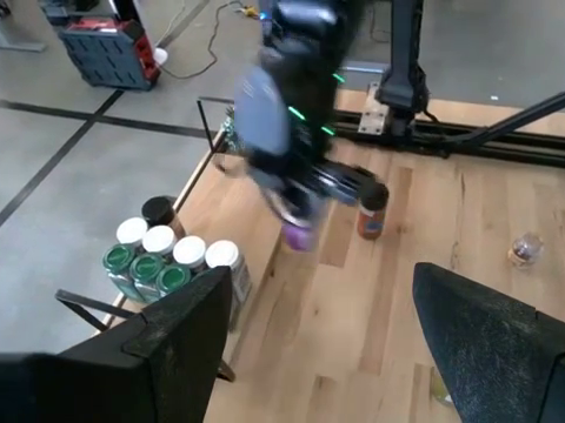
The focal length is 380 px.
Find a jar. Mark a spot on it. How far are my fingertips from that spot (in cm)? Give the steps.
Where the fingertips would meet: pixel (319, 281), depth ≈ 11.0 cm
Jar: pixel (159, 215), depth ≈ 55.9 cm
Ahead = object depth − fingertip depth = 55.9 − 11.0 = 44.9 cm
Right of the fingertips ≈ -19.3 cm
Down from the fingertips ≈ -1.8 cm
Straight-line distance = √(ahead² + right² + down²) = √(44.9² + (-19.3)² + (-1.8)²) = 48.9 cm
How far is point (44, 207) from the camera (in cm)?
190.2
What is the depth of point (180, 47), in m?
2.85
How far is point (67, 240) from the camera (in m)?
1.76
